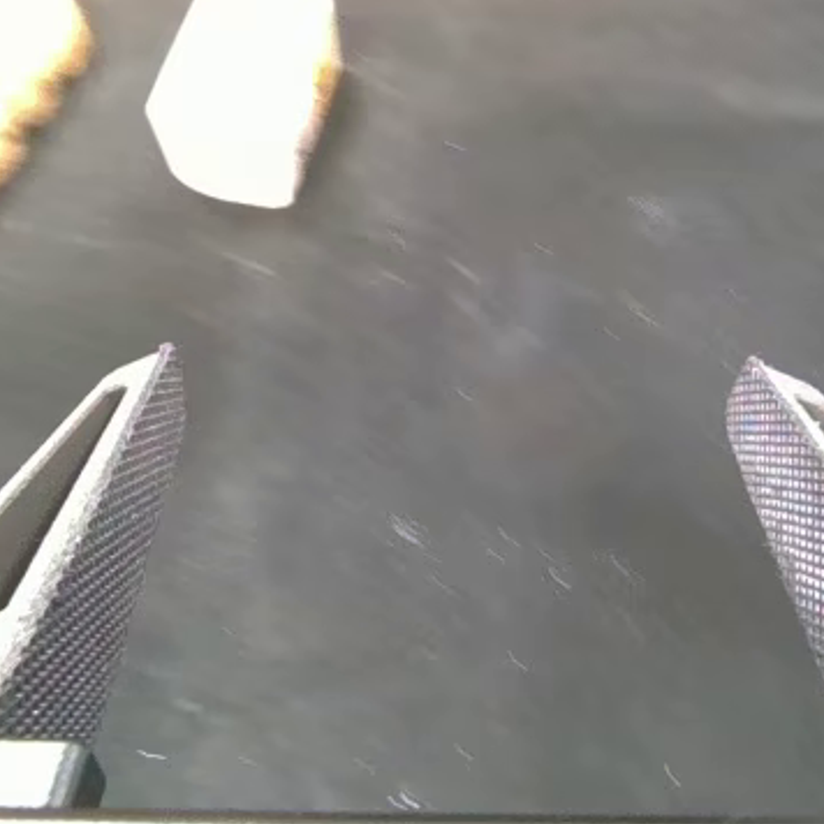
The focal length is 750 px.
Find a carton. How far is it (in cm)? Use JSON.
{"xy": [248, 91], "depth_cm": 27.2}
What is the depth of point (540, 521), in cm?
25.2
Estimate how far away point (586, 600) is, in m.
0.243
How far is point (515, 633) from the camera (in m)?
0.241
